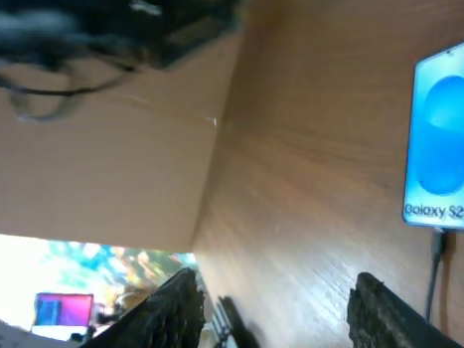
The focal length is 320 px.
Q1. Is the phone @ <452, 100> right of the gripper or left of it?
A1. right

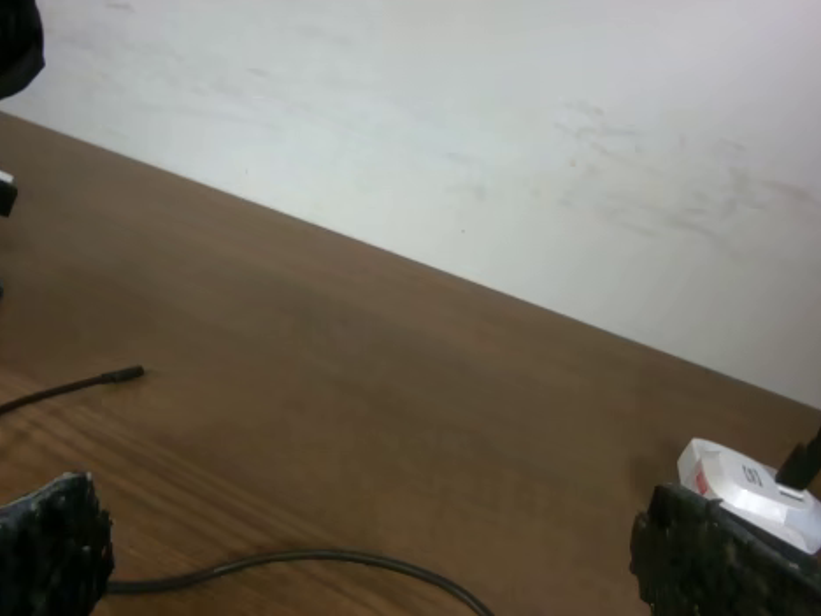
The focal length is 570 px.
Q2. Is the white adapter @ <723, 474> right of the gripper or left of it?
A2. right

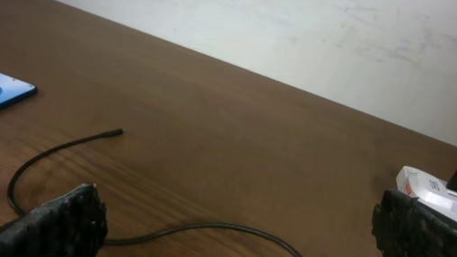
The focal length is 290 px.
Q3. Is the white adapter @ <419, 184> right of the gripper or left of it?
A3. right

